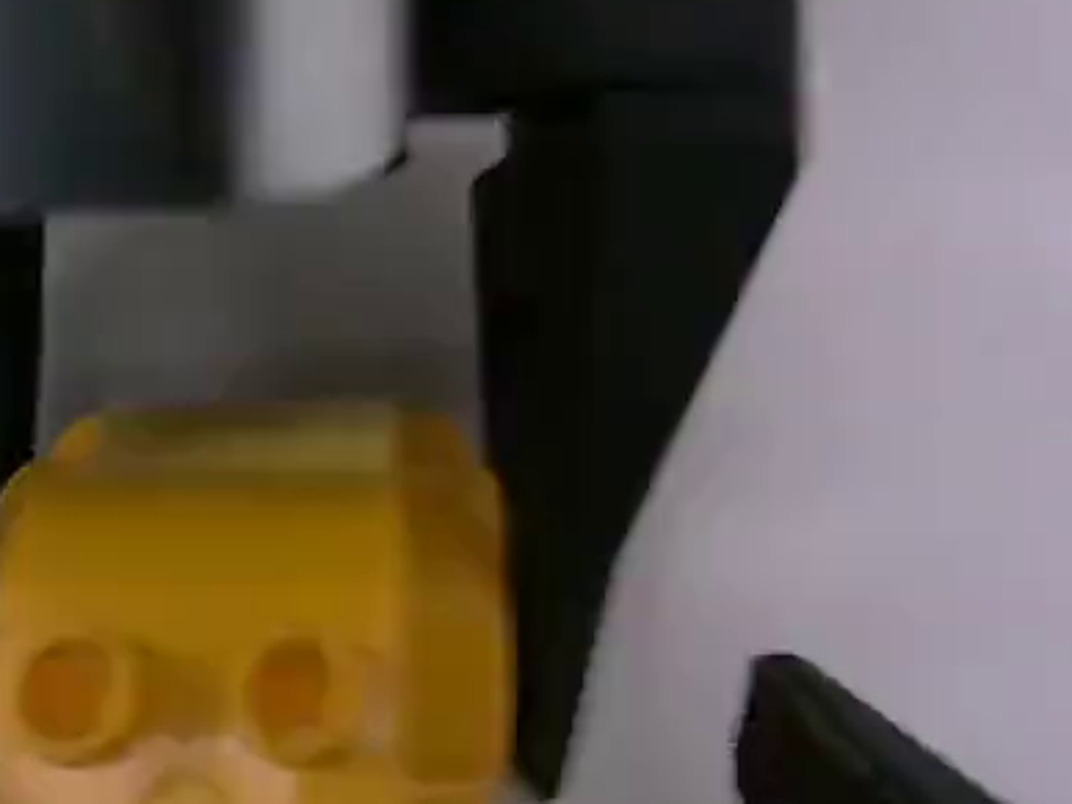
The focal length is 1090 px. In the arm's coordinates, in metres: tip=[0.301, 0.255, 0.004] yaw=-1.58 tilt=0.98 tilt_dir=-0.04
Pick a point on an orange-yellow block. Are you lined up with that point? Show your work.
Orange-yellow block: at (238, 617)
Going straight down, the gripper lands at: (395, 722)
Offset right in the picture ≈ -0.012 m
Offset up in the picture ≈ 0.006 m
Picture right, in the arm's axes = (cos(yaw), sin(yaw)) = (cos(-1.58), sin(-1.58)) = (-0.009, -1.000)
Picture up, in the arm's axes = (-sin(yaw), cos(yaw)) = (1.000, -0.009)
Move = offset right * picture right + offset up * picture up = -0.012 * (-0.009, -1.000) + 0.006 * (1.000, -0.009) = (0.006, 0.012) m
New position = tip + move = (0.301, 0.255) + (0.006, 0.012) = (0.307, 0.267) m
Distance to move = sqrt(0.006^2 + 0.012^2) = 0.013 m
Lined up (within 0.02 m)? 0.013 < 0.02, so yes
